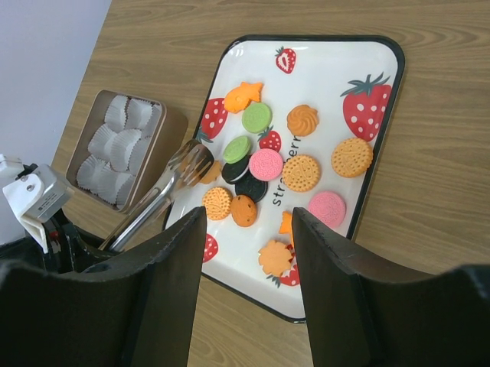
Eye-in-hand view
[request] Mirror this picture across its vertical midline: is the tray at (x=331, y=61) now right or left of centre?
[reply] Left
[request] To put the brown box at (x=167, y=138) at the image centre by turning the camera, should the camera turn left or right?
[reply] Left
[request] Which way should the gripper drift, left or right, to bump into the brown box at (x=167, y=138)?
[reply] Left
